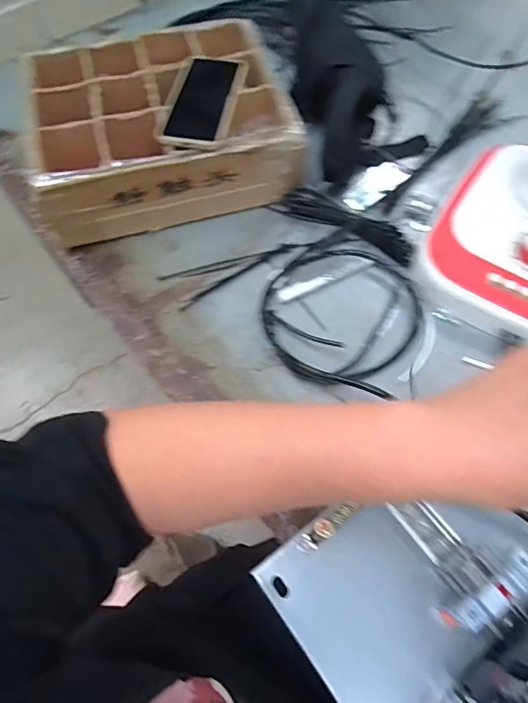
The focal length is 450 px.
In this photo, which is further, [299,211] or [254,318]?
[299,211]

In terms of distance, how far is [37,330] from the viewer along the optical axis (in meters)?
1.302

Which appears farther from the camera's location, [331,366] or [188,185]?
[188,185]

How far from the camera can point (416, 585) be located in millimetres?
419

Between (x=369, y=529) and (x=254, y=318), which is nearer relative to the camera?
(x=369, y=529)

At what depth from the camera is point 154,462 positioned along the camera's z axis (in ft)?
0.836

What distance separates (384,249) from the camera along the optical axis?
0.584 metres

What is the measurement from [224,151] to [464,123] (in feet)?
1.321

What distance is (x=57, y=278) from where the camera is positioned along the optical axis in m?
1.320

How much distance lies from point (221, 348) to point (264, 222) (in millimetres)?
207

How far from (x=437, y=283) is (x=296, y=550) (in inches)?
13.58

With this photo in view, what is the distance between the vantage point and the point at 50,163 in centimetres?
55.6

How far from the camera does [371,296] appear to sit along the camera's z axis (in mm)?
565

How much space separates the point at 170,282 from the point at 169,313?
4.5 cm

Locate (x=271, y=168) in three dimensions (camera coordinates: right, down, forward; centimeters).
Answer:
(0.9, -23.7, 58.4)

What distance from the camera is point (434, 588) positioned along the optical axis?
417mm

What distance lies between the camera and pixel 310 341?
503 mm

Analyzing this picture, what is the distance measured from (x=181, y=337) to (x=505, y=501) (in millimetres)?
396

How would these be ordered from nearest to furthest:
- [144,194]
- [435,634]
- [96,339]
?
[435,634]
[144,194]
[96,339]

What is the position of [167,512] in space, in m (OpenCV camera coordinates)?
(-0.055, 0.092, 0.257)

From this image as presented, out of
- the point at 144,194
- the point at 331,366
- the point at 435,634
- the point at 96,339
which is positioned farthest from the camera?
the point at 96,339

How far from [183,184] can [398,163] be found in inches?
12.64

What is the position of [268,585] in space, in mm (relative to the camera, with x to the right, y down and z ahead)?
(4, 211, 408)
